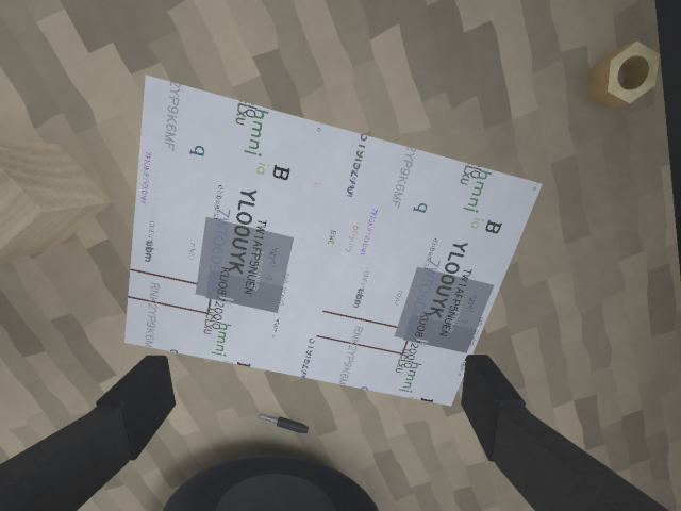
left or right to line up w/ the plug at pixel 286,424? left
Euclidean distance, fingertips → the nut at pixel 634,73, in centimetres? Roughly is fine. 29cm
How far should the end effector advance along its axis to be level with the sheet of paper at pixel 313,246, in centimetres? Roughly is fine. 15cm
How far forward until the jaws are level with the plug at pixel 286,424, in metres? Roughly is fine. 0.14m
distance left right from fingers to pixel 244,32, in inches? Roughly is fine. 2in left
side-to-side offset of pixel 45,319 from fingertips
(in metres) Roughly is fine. 0.24m left
